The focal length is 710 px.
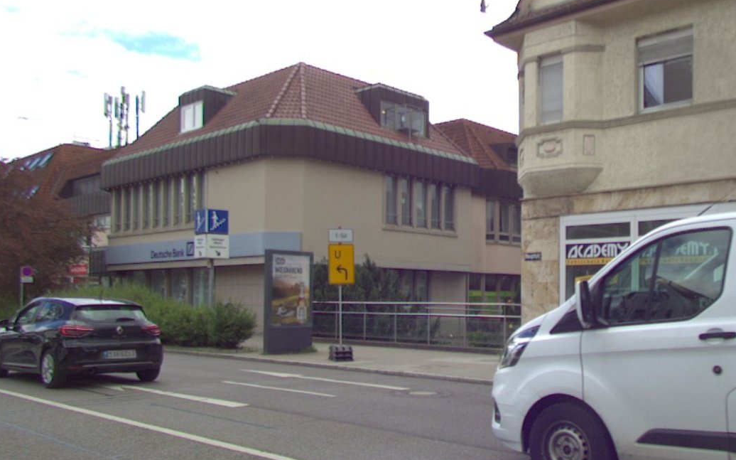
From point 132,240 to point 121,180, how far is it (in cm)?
295

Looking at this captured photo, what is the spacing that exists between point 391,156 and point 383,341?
10586 millimetres

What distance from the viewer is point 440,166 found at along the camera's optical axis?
3344 cm

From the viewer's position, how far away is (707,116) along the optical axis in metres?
12.6

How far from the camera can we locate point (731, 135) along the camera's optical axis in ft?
39.7

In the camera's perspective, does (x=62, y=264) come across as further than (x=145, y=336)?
Yes

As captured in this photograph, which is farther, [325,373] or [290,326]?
[290,326]

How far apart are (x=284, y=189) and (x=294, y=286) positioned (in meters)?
10.6

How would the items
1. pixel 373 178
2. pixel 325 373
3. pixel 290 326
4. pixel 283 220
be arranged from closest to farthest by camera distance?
pixel 325 373 < pixel 290 326 < pixel 283 220 < pixel 373 178

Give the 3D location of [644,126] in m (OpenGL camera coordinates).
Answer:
(5.39, 1.96, -13.47)

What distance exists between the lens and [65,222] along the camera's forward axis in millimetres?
38255

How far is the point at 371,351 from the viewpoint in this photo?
20549 mm

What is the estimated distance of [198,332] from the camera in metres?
19.9

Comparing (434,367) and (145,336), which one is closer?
(145,336)

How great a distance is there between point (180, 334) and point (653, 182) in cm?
898

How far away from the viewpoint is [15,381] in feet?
41.6

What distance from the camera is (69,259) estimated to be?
37067 millimetres

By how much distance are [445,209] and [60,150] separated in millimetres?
40526

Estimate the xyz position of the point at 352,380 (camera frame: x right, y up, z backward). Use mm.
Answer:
(-274, -2725, -13140)

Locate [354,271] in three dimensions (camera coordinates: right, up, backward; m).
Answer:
(-0.30, -0.93, -16.45)

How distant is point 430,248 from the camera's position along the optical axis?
33326 mm

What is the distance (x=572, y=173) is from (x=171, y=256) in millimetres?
23389

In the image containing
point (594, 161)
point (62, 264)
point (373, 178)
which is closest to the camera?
point (594, 161)
